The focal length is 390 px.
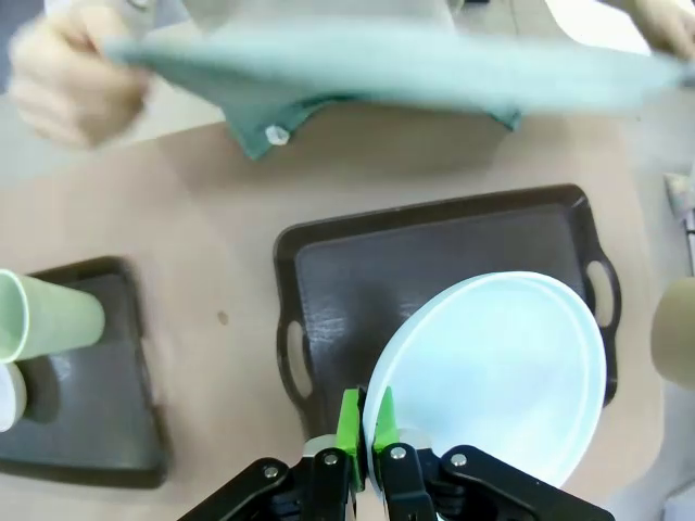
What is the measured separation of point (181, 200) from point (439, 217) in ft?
0.990

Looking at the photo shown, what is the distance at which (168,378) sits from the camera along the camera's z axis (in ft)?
1.331

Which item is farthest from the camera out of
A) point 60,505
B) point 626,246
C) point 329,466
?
point 626,246

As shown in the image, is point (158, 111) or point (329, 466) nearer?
point (329, 466)

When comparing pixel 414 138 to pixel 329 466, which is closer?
pixel 329 466

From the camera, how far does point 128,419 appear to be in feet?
1.286

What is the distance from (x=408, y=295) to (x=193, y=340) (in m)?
0.245

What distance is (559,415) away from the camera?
151mm

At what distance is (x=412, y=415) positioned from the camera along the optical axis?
14.8 centimetres

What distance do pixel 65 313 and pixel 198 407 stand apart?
0.589ft

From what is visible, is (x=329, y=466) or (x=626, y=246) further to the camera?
(x=626, y=246)

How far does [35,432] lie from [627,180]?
932 millimetres

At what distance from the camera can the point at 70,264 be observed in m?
0.393

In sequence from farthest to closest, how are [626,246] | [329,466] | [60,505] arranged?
1. [626,246]
2. [60,505]
3. [329,466]

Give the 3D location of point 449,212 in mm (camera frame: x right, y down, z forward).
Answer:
(128, -68, 454)

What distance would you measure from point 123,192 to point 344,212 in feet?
0.874

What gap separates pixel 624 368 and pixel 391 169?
438 mm

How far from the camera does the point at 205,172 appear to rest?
1.413 ft

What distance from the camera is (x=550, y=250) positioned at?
1.514 ft

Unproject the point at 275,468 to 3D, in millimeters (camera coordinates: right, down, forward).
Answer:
(-18, 54, 96)

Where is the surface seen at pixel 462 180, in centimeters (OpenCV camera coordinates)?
(15.0, -11.0, 46.6)

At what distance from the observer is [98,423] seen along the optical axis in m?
0.384

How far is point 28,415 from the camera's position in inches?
14.50
